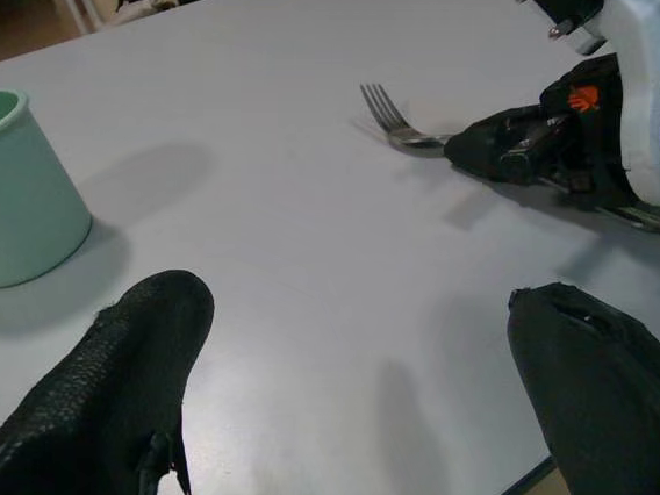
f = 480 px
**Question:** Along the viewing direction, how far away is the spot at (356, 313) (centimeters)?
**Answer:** 20.3 centimeters

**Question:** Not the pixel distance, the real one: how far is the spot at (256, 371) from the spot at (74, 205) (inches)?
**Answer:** 5.7 inches

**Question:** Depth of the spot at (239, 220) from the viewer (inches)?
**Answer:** 10.2 inches

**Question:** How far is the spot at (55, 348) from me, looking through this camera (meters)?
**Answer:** 0.206 meters

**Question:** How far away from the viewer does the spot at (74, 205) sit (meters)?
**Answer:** 0.251 meters

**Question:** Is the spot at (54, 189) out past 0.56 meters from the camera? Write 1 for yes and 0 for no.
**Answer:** 0

